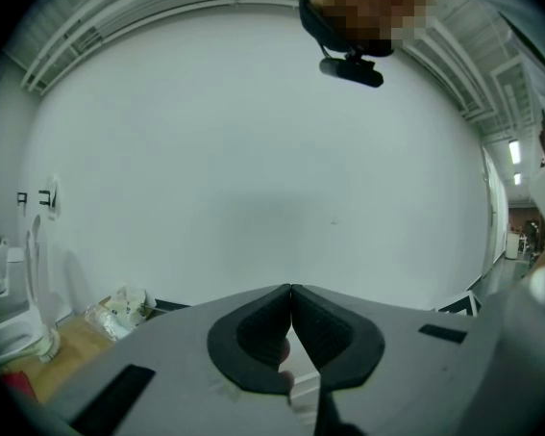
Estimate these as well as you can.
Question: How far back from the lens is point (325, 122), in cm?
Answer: 50.1 centimetres

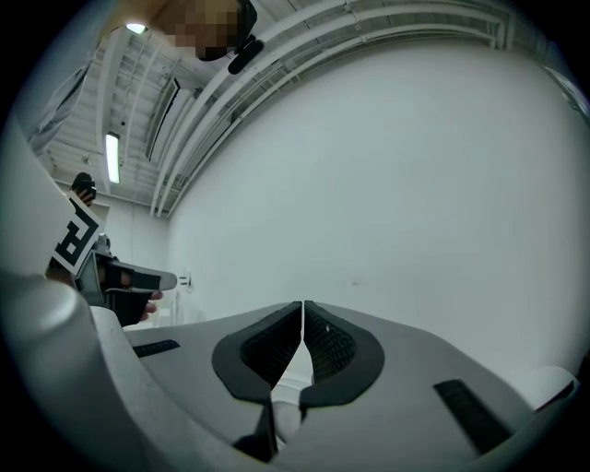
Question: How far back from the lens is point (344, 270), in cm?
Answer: 45.9 centimetres

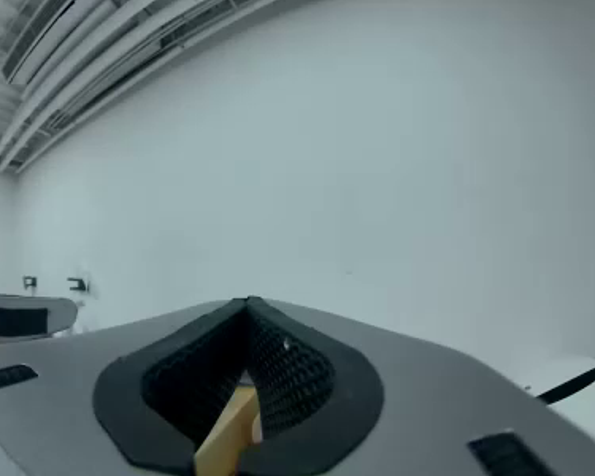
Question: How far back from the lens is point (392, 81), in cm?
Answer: 90.8 centimetres

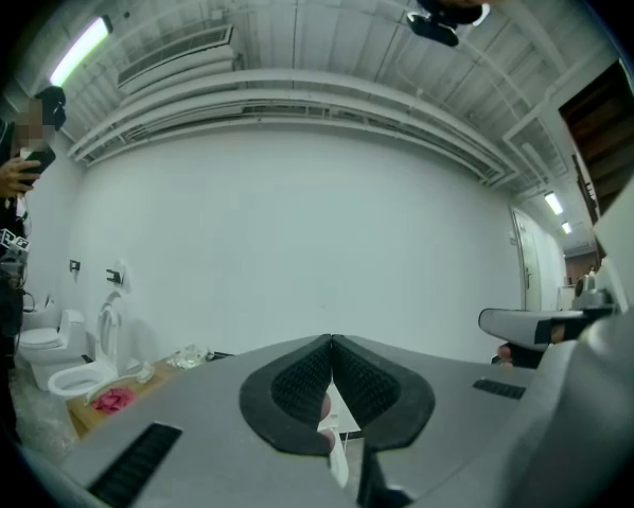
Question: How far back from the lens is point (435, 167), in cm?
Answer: 133.6 centimetres

